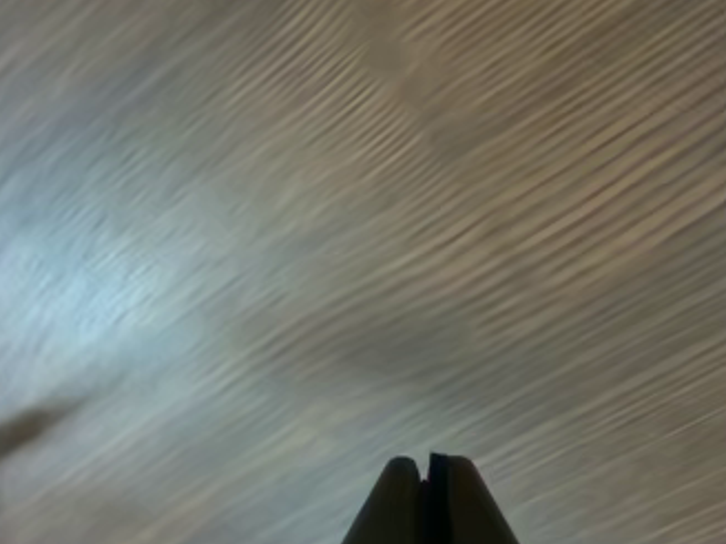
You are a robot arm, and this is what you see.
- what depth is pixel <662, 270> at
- That's 0.170 metres.
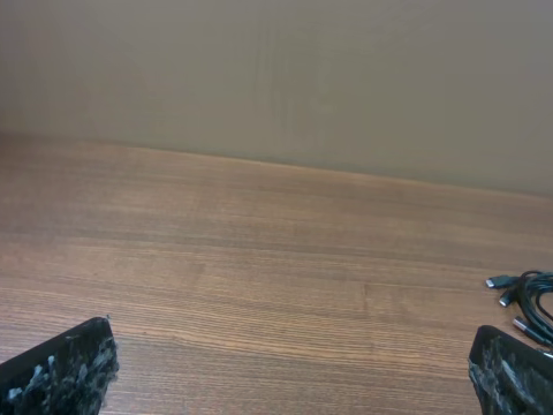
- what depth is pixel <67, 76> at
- That's 0.604 metres.
